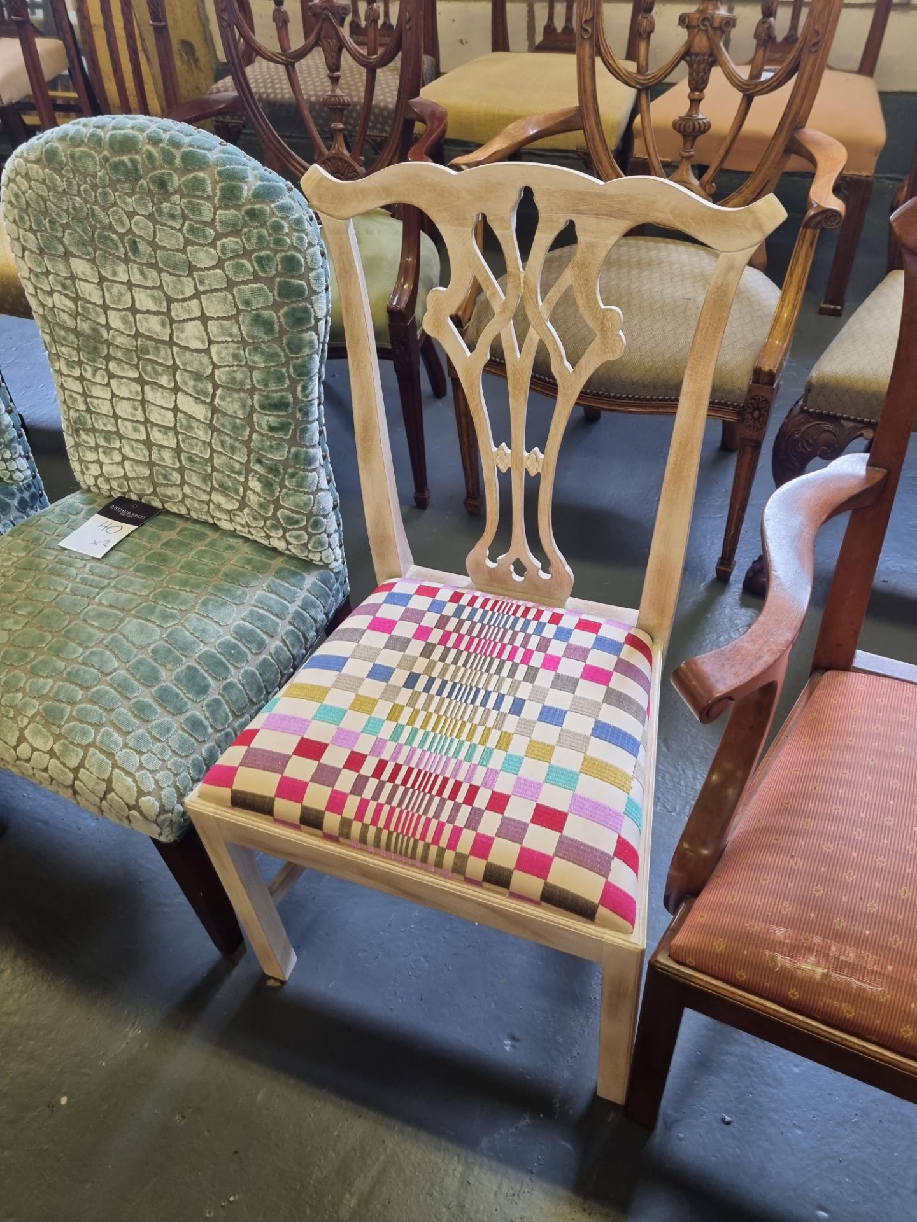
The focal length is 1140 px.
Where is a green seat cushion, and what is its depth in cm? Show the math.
Location: (652, 321)
Endpoints: (474, 313), (769, 325)
Span in pixels = √((769 - 474)² + (325 - 313)²) = 295 px
Actual span ≈ 48.5 cm
Depth = focal length × actual span / span in pixels = 1140 × 48.5 / 295 = 187.4 cm
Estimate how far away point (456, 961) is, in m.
1.544
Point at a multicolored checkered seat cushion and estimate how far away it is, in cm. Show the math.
Location: (465, 744)
Endpoints: (260, 715), (641, 774)
Span in pixels = √((641 - 260)² + (774 - 715)²) = 386 px
Actual span ≈ 42.6 cm
Depth = focal length × actual span / span in pixels = 1140 × 42.6 / 386 = 125.8 cm
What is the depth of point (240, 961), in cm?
155.7
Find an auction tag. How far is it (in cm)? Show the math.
Location: (109, 527)
Endpoints: (67, 550), (152, 505)
Span in pixels = √((152 - 67)² + (550 - 505)²) = 96 px
Actual span ≈ 13.2 cm
Depth = focal length × actual span / span in pixels = 1140 × 13.2 / 96 = 156.8 cm
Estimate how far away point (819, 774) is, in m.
1.190
